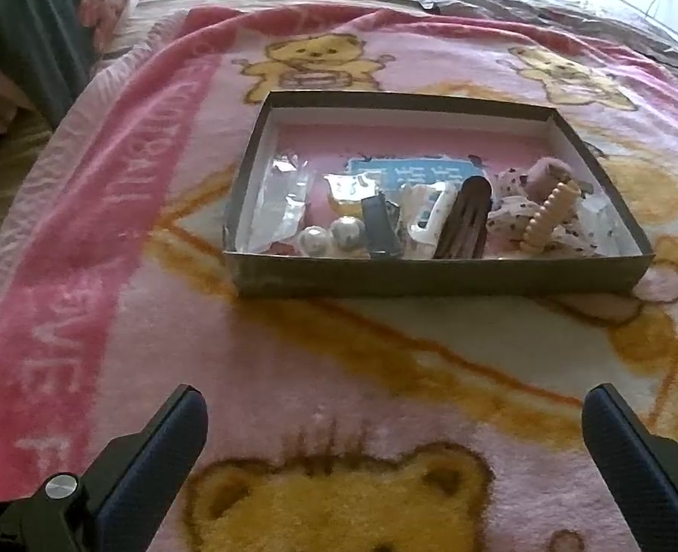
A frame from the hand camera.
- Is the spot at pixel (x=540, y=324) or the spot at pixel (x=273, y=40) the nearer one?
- The spot at pixel (x=540, y=324) sits closer.
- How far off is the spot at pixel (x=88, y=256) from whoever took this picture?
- It's 33 cm away.
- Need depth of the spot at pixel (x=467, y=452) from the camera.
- I'd say 22 cm.
